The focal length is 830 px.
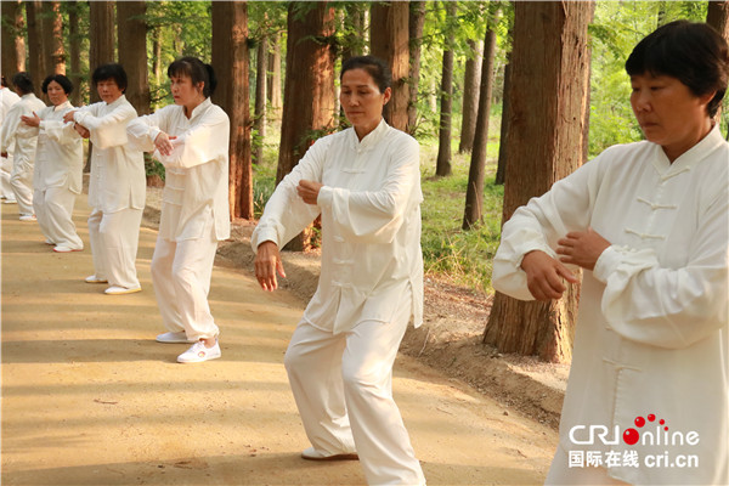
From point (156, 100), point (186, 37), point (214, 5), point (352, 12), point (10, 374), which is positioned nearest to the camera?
point (10, 374)

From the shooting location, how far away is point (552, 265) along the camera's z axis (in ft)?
9.88

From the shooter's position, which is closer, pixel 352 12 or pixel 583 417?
pixel 583 417

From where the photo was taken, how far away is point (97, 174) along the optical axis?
971cm

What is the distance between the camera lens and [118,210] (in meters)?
9.62

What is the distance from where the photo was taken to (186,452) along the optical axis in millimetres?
5297

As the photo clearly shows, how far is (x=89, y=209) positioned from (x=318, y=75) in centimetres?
691

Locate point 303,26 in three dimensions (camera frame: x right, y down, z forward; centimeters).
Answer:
(-88, -312, 1194)

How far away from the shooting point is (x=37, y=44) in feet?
87.3

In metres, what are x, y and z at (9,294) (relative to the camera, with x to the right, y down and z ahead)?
(-4.09, 0.59, 9.56)

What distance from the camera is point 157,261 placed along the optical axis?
765 centimetres

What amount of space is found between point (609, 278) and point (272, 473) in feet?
9.64

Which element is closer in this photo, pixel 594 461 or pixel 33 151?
pixel 594 461

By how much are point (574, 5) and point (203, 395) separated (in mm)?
4303

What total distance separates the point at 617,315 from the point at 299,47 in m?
9.83

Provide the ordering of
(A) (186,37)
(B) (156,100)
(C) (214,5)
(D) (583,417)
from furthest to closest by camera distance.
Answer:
(A) (186,37)
(B) (156,100)
(C) (214,5)
(D) (583,417)

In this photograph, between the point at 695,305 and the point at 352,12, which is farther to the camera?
the point at 352,12

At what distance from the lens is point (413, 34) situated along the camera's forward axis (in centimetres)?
1454

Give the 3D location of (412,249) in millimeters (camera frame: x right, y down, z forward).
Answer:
(289, 40, 5008)

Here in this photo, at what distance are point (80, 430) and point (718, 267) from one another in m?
4.38

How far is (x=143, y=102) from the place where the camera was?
1775 centimetres

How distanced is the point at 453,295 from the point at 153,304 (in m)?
3.55

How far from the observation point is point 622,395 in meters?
3.02
